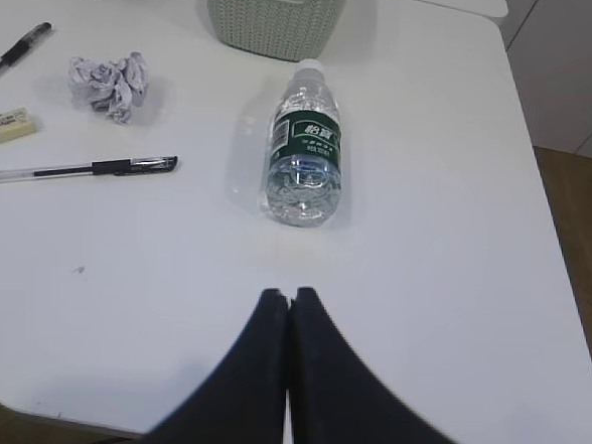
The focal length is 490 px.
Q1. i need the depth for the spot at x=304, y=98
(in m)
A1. 0.433m

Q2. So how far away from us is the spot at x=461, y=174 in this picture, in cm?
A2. 48.7cm

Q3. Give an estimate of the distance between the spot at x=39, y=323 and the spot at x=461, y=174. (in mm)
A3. 384mm

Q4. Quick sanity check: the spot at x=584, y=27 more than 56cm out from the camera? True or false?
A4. True

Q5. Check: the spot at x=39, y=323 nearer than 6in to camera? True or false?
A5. False

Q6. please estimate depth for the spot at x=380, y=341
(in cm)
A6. 36.9cm

